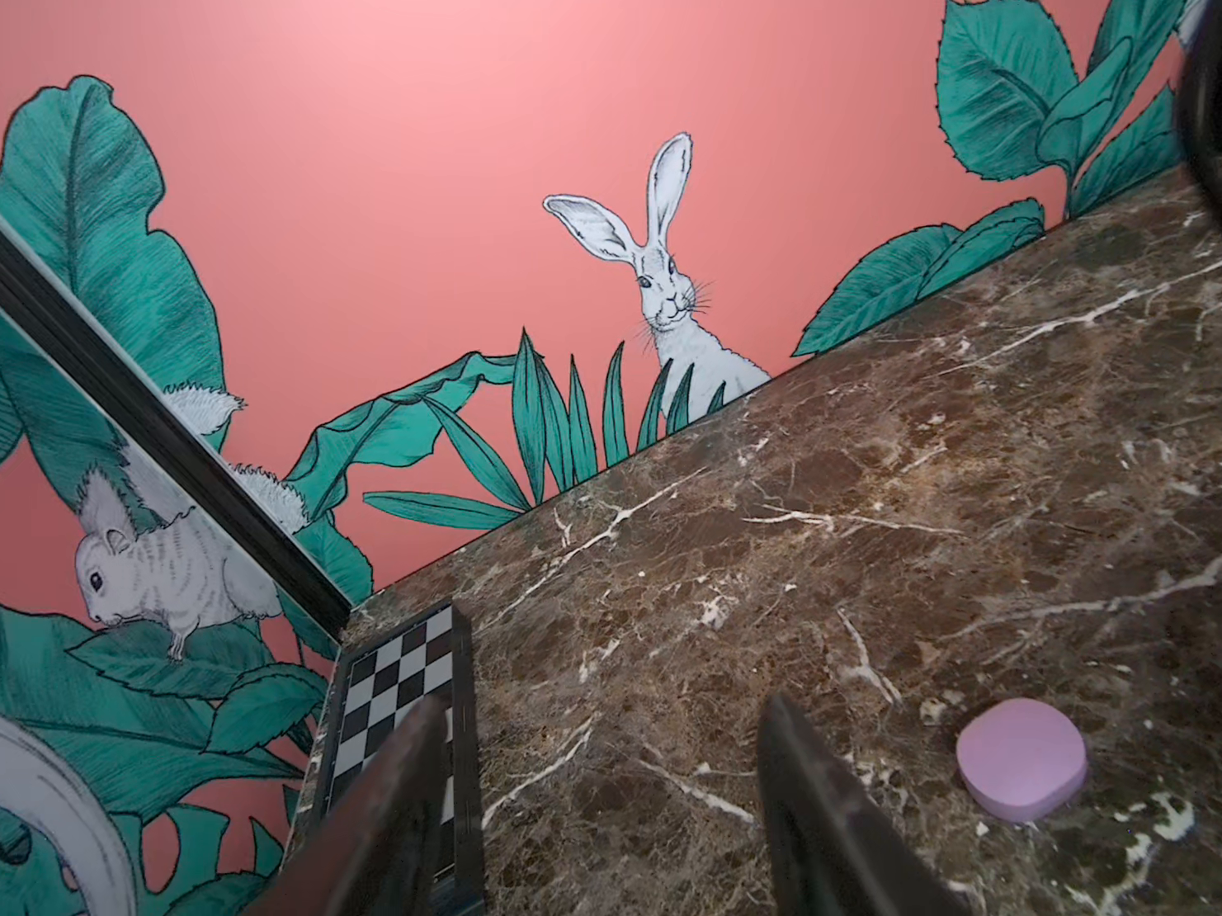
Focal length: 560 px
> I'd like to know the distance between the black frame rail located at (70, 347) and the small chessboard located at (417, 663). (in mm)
433 millimetres
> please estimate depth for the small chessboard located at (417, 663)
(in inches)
19.9 inches
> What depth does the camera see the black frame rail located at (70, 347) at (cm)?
52.8 centimetres
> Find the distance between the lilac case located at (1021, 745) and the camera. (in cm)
28.2 centimetres
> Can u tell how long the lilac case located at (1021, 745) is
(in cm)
6.1 centimetres
